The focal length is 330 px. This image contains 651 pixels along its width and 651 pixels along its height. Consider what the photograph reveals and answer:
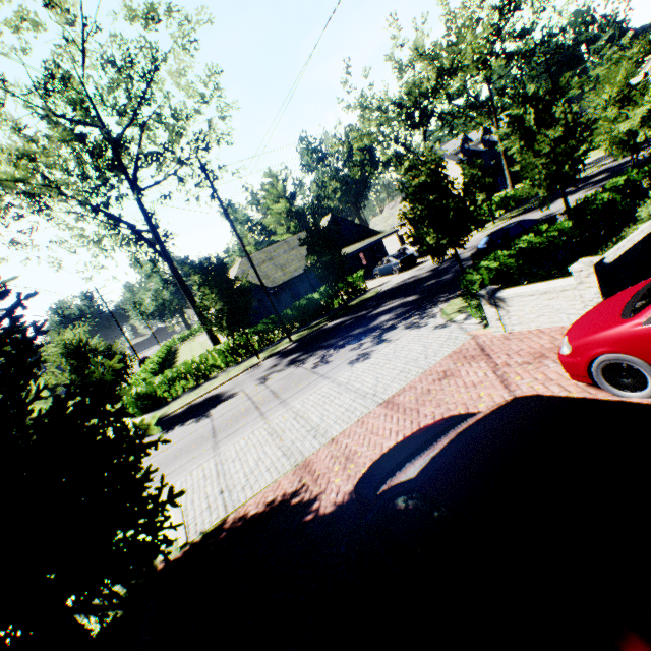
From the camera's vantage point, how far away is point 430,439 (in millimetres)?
3898

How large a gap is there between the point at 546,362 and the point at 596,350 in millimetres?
2173

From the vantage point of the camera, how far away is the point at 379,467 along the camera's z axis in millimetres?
4012

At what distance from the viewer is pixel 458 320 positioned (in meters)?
11.7

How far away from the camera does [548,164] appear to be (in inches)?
625

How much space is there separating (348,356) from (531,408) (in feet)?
36.7

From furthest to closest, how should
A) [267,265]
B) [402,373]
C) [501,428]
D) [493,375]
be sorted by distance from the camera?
[267,265], [402,373], [493,375], [501,428]

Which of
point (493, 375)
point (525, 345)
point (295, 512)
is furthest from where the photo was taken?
point (525, 345)

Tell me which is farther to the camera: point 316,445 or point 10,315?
point 316,445

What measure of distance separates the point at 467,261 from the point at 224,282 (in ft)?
48.9

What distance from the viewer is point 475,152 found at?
171 feet

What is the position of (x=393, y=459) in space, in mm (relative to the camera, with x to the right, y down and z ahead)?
(827, 1635, 3979)

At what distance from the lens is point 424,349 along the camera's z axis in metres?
10.8

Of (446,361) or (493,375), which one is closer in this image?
(493,375)

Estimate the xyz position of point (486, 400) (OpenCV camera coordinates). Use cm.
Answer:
(310, 144, 625)

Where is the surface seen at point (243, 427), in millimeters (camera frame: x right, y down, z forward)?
(-2907, 3629, 11555)

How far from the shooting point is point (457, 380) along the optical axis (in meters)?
7.75

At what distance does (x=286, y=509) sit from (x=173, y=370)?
1749cm

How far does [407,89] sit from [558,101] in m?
14.0

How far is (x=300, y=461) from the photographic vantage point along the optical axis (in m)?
8.02

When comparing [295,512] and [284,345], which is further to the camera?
[284,345]

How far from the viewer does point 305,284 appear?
3544 centimetres

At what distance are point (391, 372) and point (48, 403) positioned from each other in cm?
849
